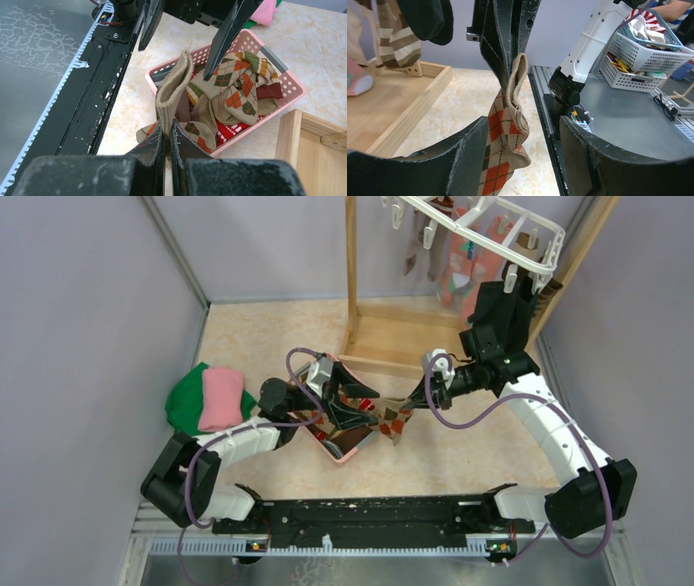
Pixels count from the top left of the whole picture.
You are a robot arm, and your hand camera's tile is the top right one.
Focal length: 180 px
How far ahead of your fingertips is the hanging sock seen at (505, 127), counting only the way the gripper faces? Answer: 1 inch
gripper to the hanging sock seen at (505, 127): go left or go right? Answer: left
